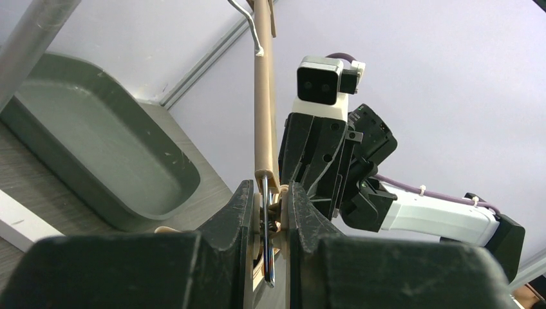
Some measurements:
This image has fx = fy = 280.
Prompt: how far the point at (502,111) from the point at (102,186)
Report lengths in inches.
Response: 35.8 inches

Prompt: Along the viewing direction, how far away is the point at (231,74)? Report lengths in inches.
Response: 34.1 inches

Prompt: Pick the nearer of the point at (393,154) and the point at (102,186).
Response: The point at (102,186)

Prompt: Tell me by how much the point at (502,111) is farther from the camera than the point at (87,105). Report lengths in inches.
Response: 6.1 inches

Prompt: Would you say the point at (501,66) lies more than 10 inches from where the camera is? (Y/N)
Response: Y

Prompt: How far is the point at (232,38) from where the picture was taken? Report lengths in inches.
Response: 33.2 inches

